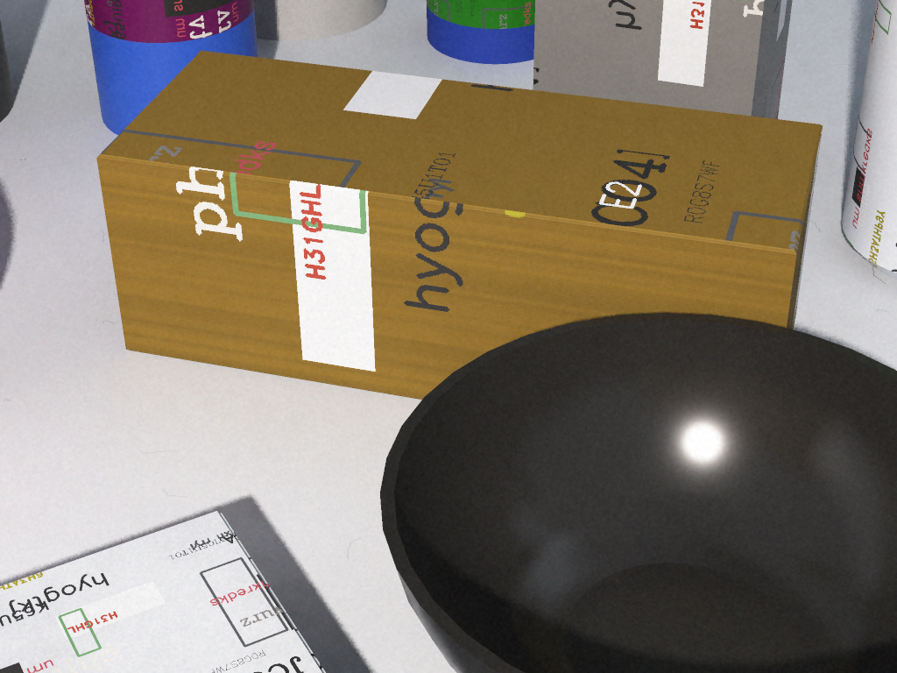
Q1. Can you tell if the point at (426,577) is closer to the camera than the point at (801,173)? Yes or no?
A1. yes

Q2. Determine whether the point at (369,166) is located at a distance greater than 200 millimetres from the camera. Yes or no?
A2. yes

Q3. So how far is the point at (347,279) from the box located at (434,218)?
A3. 34 millimetres

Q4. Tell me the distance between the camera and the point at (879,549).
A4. 368 millimetres

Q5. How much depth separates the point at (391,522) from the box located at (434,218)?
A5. 80 millimetres

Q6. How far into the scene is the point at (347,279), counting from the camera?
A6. 428 millimetres

